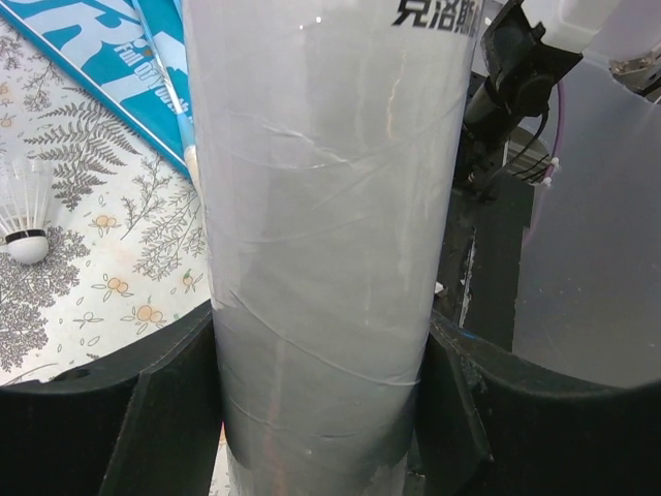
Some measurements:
**Question:** Which vertical rule-of-thirds line is the white shuttlecock farther from: right or left?
**Answer:** right

**Question:** Does reaching the white shuttlecock with the camera take a longer move than reaching the white tube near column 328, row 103?
**Answer:** yes

**Question:** If someone said the white shuttlecock is to the right of the white tube in this photo, would they be right?
**Answer:** no

